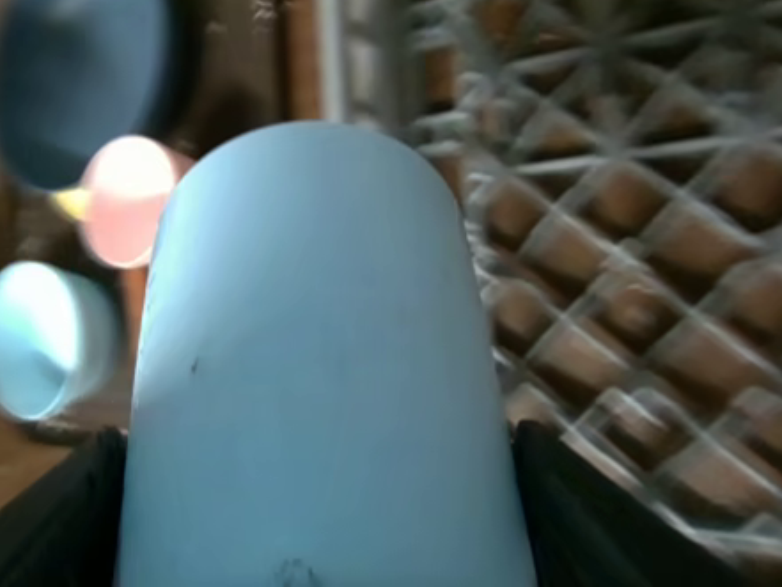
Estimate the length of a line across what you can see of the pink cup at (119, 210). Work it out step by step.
Real size: about 7.9 cm
Opposite edges: (98, 258), (151, 140)
Size in the image = sqrt((151 - 98)^2 + (258 - 140)^2) = 129 px
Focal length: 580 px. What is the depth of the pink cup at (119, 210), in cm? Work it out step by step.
Depth = focal length * real size / size in the image = 580 * 7.9 / 129 = 35.5 cm
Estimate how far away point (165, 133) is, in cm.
42.8
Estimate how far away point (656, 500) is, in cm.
26.9
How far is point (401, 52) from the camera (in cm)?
31.4
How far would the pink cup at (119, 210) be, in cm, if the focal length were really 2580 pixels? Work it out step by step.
Depth = focal length * real size / size in the image = 2580 * 7.9 / 129 = 158.0 cm
